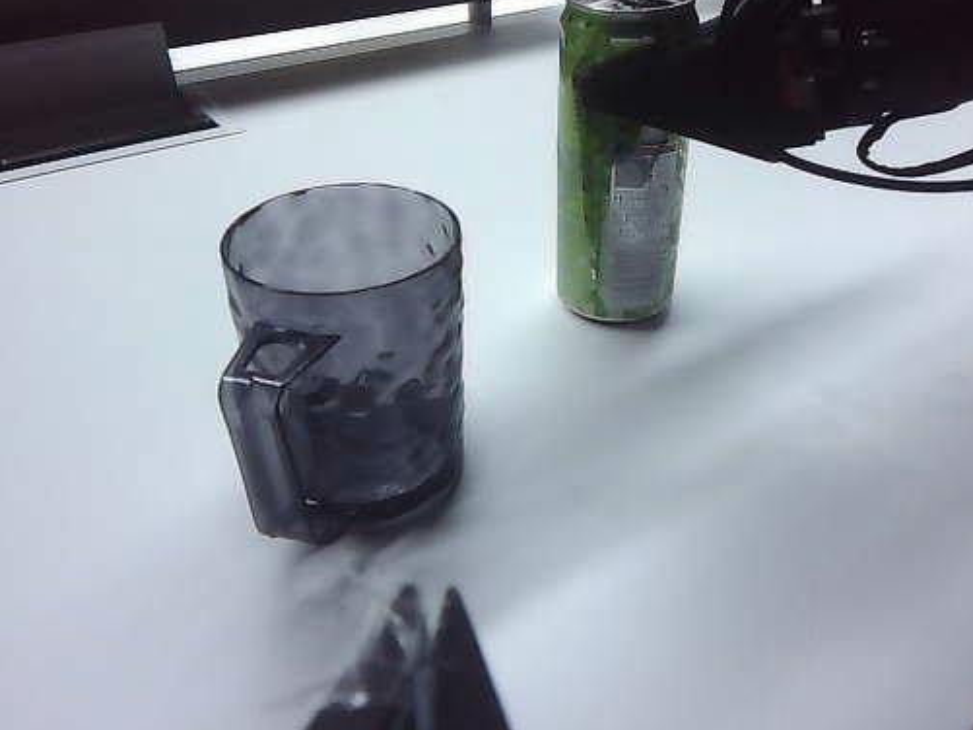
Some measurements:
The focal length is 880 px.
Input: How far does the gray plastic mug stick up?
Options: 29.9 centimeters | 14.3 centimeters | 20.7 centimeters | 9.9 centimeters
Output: 9.9 centimeters
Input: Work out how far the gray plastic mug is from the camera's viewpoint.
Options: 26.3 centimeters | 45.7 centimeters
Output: 26.3 centimeters
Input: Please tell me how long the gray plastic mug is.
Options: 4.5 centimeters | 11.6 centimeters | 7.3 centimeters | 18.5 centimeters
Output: 11.6 centimeters
